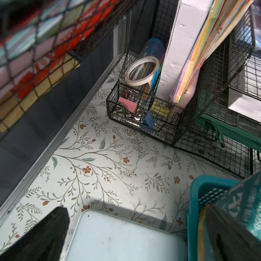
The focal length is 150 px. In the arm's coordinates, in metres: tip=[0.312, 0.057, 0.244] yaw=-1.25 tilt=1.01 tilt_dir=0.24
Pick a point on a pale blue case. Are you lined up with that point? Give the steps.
Pale blue case: at (125, 237)
Spot straight below the gripper: (121, 219)
Offset right in the image ≈ 0.010 m
Offset up in the image ≈ -0.026 m
Image right, in the arm's axes = (cos(yaw), sin(yaw)) = (cos(-1.25), sin(-1.25)) = (0.315, -0.949)
Image up, in the arm's axes = (-sin(yaw), cos(yaw)) = (0.949, 0.315)
Move = offset right × image right + offset up × image up = 0.010 × (0.315, -0.949) + (-0.026) × (0.949, 0.315) = (-0.022, -0.018) m
Goal = tip + move = (0.312, 0.057) + (-0.022, -0.018) = (0.290, 0.039) m
Length of the move = √((-0.022)² + (-0.018)²) = 0.028 m
Lined up (within 0.02 m)? 0.028 ≥ 0.02, so no
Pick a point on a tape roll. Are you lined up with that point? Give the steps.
Tape roll: at (143, 71)
Spot straight below the gripper: (121, 219)
Offset right in the image ≈ 0.039 m
Offset up in the image ≈ 0.311 m
Image right, in the arm's axes = (cos(yaw), sin(yaw)) = (cos(-1.25), sin(-1.25)) = (0.315, -0.949)
Image up, in the arm's axes = (-sin(yaw), cos(yaw)) = (0.949, 0.315)
Move = offset right × image right + offset up × image up = 0.039 × (0.315, -0.949) + 0.311 × (0.949, 0.315) = (0.307, 0.061) m
Goal = tip + move = (0.312, 0.057) + (0.307, 0.061) = (0.619, 0.118) m
Length of the move = √(0.307² + 0.061²) = 0.313 m
Lined up (within 0.02 m)? 0.313 ≥ 0.02, so no
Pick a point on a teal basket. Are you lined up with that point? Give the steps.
Teal basket: at (196, 188)
Spot straight below the gripper: (121, 219)
Offset right in the image ≈ 0.118 m
Offset up in the image ≈ 0.041 m
Image right, in the arm's axes = (cos(yaw), sin(yaw)) = (cos(-1.25), sin(-1.25)) = (0.315, -0.949)
Image up, in the arm's axes = (-sin(yaw), cos(yaw)) = (0.949, 0.315)
Move = offset right × image right + offset up × image up = 0.118 × (0.315, -0.949) + 0.041 × (0.949, 0.315) = (0.076, -0.099) m
Goal = tip + move = (0.312, 0.057) + (0.076, -0.099) = (0.388, -0.042) m
Length of the move = √(0.076² + (-0.099)²) = 0.125 m
Lined up (within 0.02 m)? 0.125 ≥ 0.02, so no
